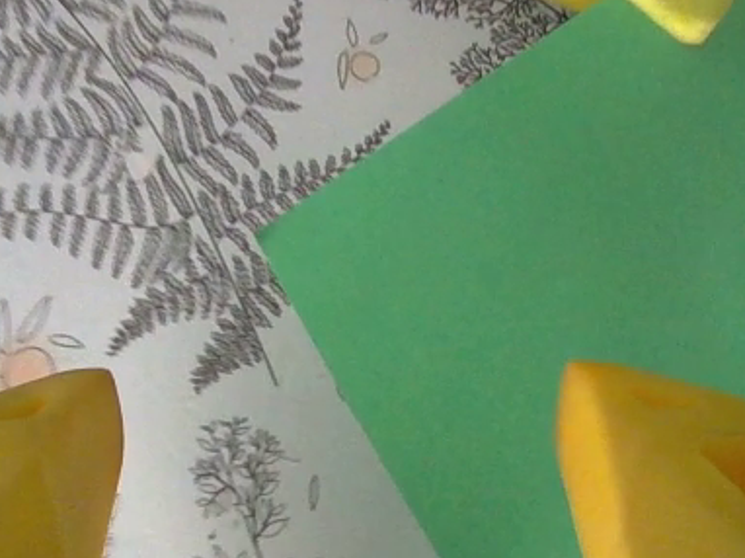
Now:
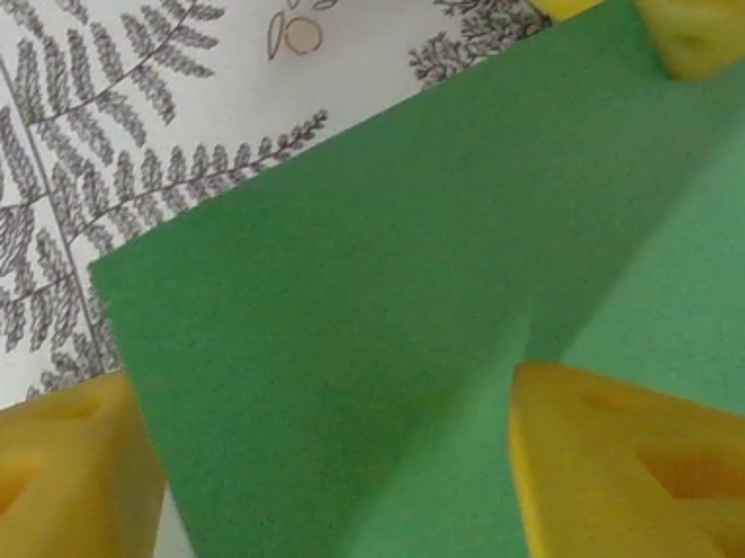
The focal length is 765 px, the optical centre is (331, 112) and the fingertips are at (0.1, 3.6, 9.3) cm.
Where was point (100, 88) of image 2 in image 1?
[221, 131]
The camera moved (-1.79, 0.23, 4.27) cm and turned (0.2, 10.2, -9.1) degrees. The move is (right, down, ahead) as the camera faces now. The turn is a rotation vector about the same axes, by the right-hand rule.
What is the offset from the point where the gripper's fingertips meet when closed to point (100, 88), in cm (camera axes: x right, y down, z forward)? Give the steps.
In image 1: (221, 131)
Lens distortion: small, but there's too little parallax to triangulate reliably
Depth ≈ 12.8 cm
Right of the camera = (x - centre x) * depth / focal length = (100 - 331) * 12.8 / 765 = -3.9 cm
Down from the camera = (y - centre y) * depth / focal length = (88 - 112) * 12.8 / 765 = -0.4 cm
Offset = (right, down, depth) - fingertips = (-3.9, -0.4, 12.8) - (0.1, 3.6, 9.3) = (-4.0, -4.0, 3.5) cm
Between the fingers? no
